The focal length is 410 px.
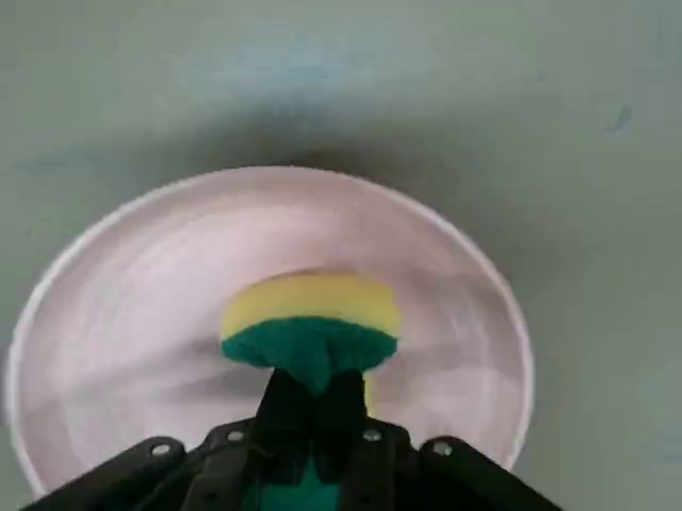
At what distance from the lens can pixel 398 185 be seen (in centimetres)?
16.0

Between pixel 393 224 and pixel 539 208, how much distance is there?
0.064m

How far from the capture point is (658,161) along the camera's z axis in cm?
16.4

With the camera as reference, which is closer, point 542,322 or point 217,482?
point 217,482

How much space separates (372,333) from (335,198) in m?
0.051

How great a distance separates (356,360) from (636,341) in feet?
0.462

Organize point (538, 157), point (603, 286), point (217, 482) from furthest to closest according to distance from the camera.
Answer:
point (603, 286), point (538, 157), point (217, 482)

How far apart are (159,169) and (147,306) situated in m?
0.054

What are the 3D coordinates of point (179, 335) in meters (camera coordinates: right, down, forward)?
(-0.068, 0.031, 0.169)

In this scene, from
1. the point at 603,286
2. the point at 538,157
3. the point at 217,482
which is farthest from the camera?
the point at 603,286

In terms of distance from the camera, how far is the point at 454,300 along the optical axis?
0.165 meters

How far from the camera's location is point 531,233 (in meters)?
0.170

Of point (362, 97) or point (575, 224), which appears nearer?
point (362, 97)

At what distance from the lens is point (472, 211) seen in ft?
0.542

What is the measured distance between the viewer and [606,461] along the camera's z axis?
21.3cm

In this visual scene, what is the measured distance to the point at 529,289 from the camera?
0.584 feet

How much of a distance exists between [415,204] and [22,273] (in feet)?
0.497

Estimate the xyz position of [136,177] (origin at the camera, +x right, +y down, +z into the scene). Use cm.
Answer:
(-7.6, -3.0, 15.1)

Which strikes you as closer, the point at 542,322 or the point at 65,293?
the point at 65,293

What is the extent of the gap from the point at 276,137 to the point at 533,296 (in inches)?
4.99

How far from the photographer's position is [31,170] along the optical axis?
0.147 metres

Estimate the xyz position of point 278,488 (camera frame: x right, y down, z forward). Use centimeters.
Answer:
(-1.7, 6.0, 10.7)

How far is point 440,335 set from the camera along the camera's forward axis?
0.174 meters
